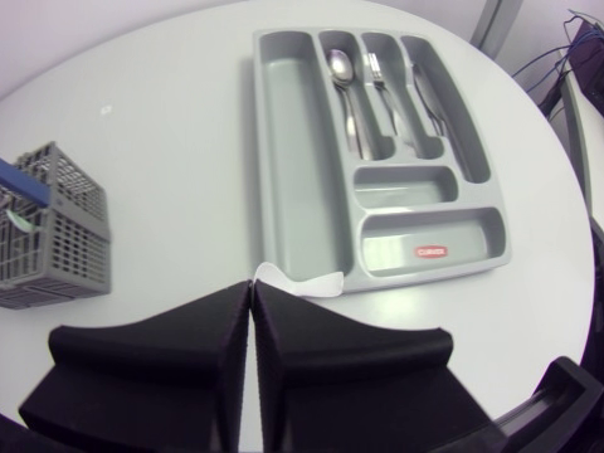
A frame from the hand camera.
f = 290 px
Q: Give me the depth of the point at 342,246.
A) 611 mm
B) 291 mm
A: B) 291 mm
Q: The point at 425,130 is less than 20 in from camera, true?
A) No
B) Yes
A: B) Yes
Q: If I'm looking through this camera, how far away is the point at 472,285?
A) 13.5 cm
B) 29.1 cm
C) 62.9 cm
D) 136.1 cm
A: B) 29.1 cm
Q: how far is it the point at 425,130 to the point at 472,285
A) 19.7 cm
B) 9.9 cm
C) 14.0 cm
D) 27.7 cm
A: A) 19.7 cm
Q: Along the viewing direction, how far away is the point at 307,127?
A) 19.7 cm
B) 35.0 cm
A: B) 35.0 cm
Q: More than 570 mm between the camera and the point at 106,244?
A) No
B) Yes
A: A) No
